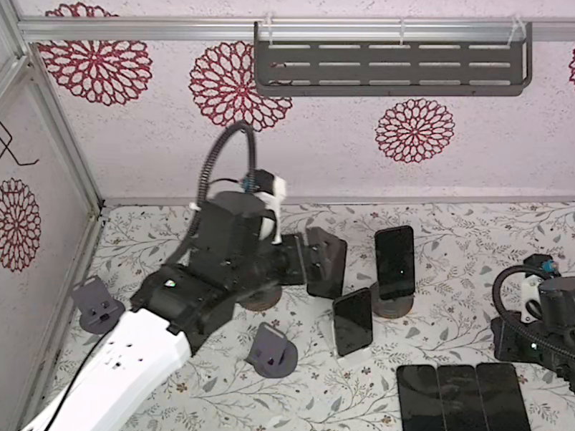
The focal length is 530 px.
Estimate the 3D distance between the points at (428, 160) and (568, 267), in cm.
37.8
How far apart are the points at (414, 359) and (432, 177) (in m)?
0.467
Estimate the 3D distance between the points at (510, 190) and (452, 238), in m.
0.226
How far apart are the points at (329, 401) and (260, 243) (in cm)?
40.3
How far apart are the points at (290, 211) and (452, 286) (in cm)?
40.1
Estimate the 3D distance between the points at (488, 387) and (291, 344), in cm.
36.4
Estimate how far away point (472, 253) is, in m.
1.150
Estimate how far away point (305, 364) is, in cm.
97.8
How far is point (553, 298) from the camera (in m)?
0.611
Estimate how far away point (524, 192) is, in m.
1.278
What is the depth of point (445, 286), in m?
1.088
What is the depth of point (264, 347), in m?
0.919
